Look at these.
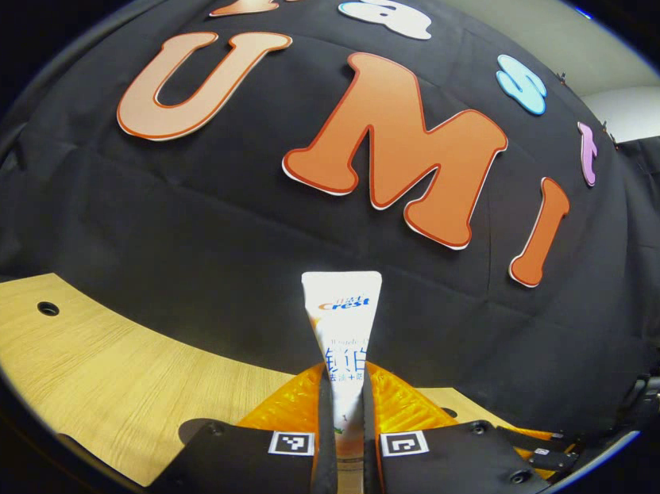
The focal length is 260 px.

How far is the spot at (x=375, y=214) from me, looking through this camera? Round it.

0.41 m

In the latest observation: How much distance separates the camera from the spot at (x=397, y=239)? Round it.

0.43 m

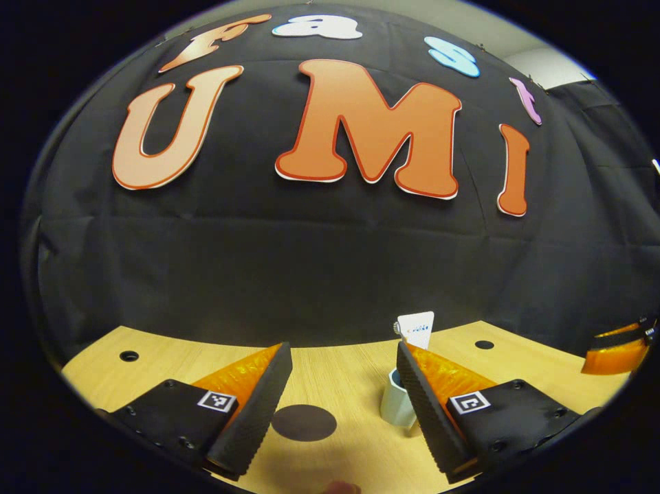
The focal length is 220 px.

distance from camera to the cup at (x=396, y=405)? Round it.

0.23 m

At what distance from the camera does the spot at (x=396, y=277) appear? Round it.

0.45 m

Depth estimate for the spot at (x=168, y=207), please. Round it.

0.33 m

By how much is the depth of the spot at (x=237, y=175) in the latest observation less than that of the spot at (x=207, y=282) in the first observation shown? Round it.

0.06 m

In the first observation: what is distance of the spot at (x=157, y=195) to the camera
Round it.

0.35 m

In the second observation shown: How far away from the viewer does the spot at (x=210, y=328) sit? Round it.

0.41 m

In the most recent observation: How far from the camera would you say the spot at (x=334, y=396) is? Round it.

0.31 m

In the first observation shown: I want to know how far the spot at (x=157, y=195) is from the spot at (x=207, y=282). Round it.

0.19 m

